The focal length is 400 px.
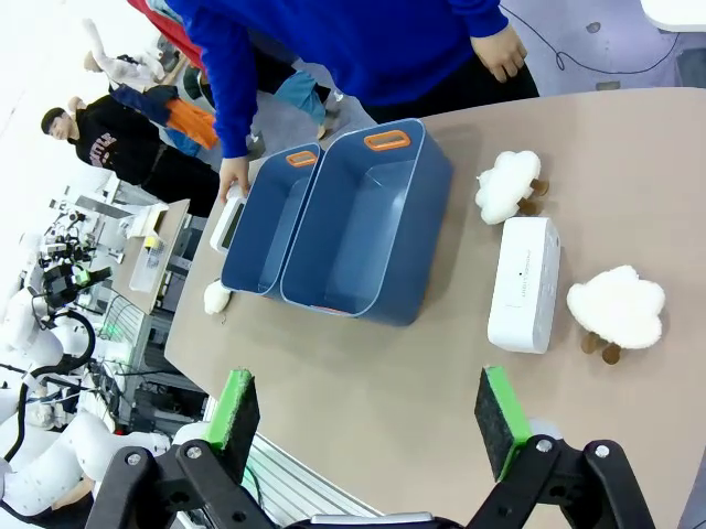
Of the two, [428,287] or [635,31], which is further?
[635,31]

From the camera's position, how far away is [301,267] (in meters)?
0.610

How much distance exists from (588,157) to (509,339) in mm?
257

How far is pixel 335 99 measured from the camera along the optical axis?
286.6cm

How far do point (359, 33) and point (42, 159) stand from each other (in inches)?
160.30

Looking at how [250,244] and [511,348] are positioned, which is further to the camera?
[250,244]

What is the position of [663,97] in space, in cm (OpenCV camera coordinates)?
(38.9, -21.9, 36.1)

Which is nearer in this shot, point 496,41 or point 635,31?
point 496,41

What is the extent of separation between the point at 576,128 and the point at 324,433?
0.554 metres

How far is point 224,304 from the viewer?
864 millimetres

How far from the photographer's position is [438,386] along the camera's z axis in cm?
46.7

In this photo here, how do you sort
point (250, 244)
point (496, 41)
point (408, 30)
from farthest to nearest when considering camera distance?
1. point (250, 244)
2. point (408, 30)
3. point (496, 41)

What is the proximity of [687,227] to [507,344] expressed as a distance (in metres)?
0.239

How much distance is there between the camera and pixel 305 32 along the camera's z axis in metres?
0.596

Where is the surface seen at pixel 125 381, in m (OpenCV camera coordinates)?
(-1.158, 0.560, 1.738)

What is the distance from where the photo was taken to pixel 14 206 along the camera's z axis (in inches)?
113.11

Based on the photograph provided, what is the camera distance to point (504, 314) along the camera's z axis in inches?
14.47

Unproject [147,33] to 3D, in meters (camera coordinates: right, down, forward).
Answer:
(-2.242, -2.568, 3.375)

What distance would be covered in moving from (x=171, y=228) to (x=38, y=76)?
3012mm

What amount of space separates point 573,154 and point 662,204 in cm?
13.5

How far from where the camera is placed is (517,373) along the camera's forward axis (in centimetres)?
40.6

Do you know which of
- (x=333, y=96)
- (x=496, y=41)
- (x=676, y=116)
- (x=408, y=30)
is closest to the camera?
(x=676, y=116)

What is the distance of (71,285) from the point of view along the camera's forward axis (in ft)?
2.331
